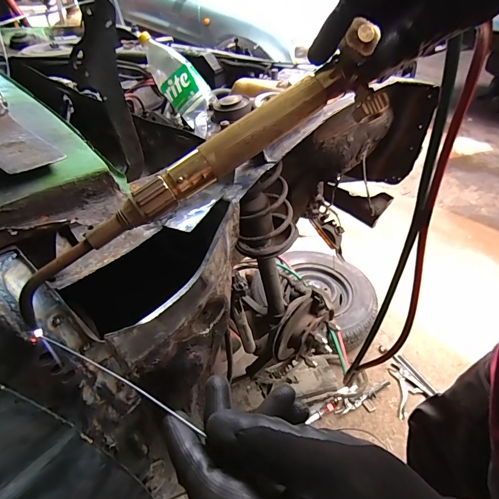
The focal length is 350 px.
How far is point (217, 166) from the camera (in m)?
0.232
